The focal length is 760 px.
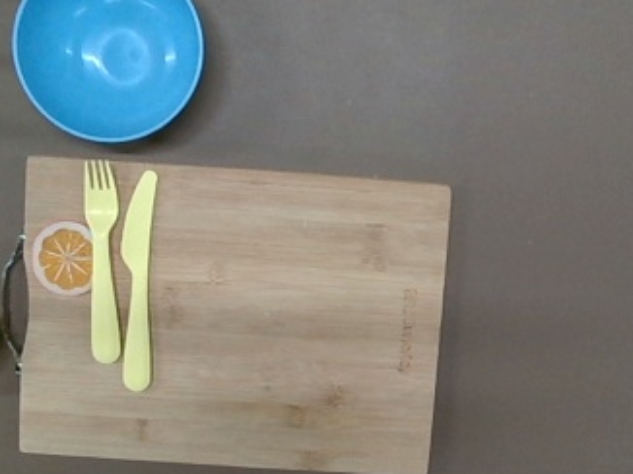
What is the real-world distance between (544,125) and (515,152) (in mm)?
32

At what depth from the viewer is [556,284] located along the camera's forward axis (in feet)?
1.962

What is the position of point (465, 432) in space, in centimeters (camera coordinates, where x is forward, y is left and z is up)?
(61.3, -12.2, -16.0)

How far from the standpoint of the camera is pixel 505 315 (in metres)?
0.602

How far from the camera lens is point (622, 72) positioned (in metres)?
0.579

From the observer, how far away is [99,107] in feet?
1.882

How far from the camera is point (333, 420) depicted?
604 mm

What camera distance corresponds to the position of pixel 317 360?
23.59 inches

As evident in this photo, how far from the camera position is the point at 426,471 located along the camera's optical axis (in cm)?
60.7

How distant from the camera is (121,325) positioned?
0.596 m

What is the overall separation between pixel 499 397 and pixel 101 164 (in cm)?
36.5

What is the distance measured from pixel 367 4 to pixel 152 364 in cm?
32.7

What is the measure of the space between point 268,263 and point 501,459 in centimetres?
25.1

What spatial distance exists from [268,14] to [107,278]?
0.782ft

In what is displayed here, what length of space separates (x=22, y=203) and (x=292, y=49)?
24.3 centimetres

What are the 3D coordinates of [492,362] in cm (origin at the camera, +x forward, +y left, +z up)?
(60.6, -14.3, -10.2)

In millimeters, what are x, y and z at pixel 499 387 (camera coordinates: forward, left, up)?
(608, -150, -123)

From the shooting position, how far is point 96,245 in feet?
1.928
